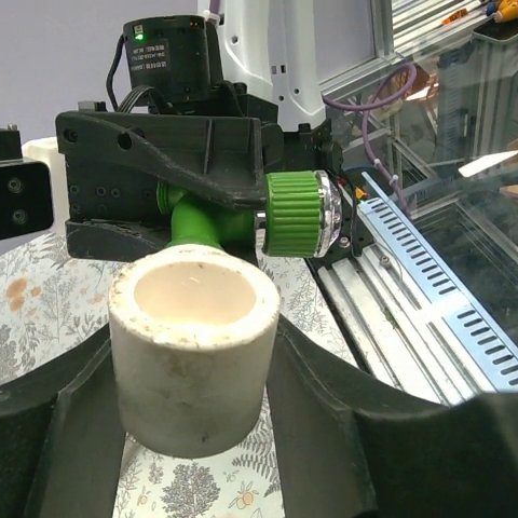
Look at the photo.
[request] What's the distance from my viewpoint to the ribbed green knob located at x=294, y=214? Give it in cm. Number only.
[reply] 16.9
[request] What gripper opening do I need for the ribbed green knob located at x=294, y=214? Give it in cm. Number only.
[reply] 3.2
